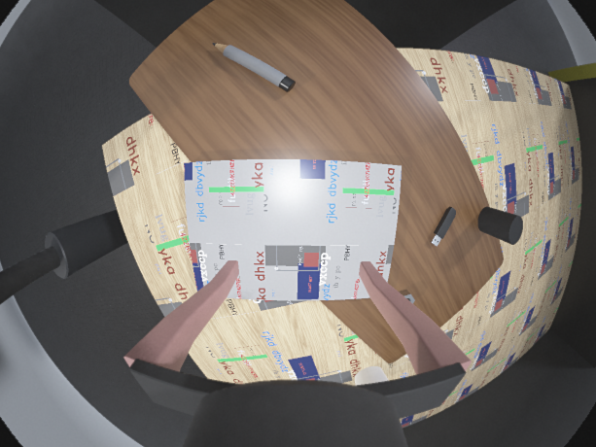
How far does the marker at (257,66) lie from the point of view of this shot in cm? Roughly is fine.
18
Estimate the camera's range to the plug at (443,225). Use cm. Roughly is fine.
23
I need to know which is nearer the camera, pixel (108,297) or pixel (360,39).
pixel (360,39)
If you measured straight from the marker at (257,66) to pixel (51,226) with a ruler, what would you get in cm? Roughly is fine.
192
